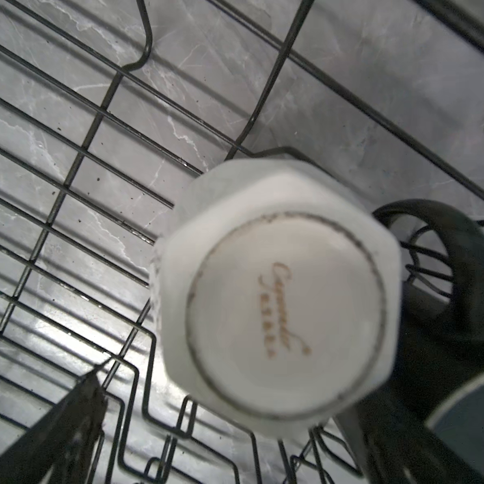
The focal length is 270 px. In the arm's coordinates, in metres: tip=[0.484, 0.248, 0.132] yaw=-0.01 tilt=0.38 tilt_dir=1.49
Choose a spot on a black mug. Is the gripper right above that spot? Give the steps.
Black mug: at (477, 334)
Spot straight below the gripper: (219, 291)
Error right in the picture: about 0.084 m
Error up in the picture: about 0.019 m, after correcting for the viewing angle (in raw pixels, the point is below the landing spot)
Picture right, in the arm's axes = (cos(yaw), sin(yaw)) = (cos(-0.01), sin(-0.01)) = (1.000, -0.010)
Picture up, in the arm's axes = (-sin(yaw), cos(yaw)) = (0.010, 1.000)
Move = error right * picture right + error up * picture up = 0.084 * (1.000, -0.010) + 0.019 * (0.010, 1.000) = (0.084, 0.018) m
Target = tip + move = (0.484, 0.248) + (0.084, 0.018) = (0.568, 0.266) m
Distance to move = sqrt(0.084^2 + 0.018^2) = 0.086 m
Lined up (within 0.02 m)? 0.086 >= 0.02, so no
